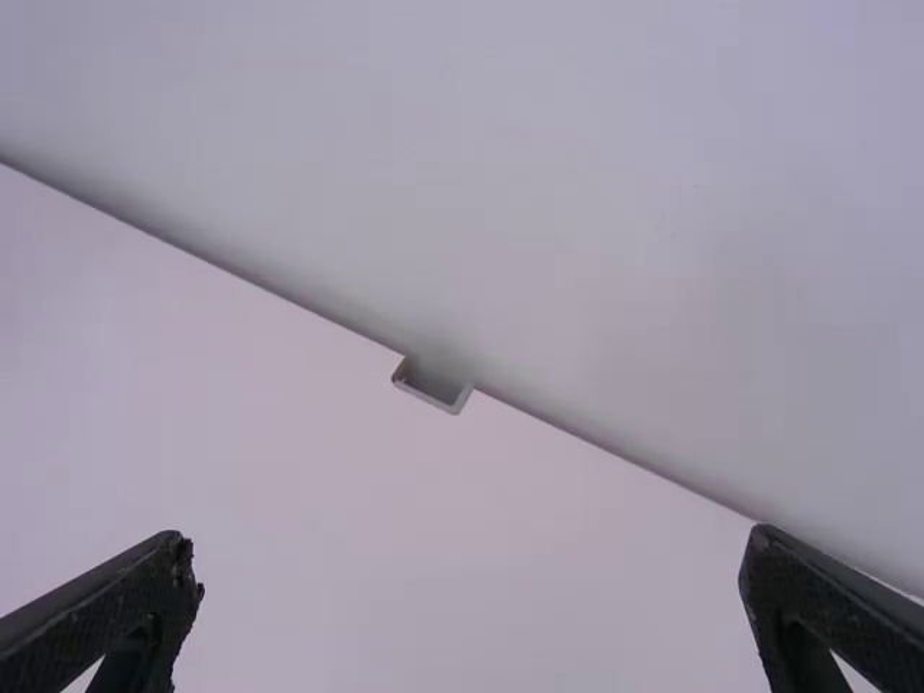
How far must I push the gripper forward so the fingertips line up with the small grey bracket?
[A] 0.133 m
[B] 0.079 m
[C] 0.374 m
[D] 0.223 m
Answer: [C]
Sideways move to line up with the small grey bracket, please.
[A] left by 0.032 m
[B] right by 0.032 m
Answer: [A]
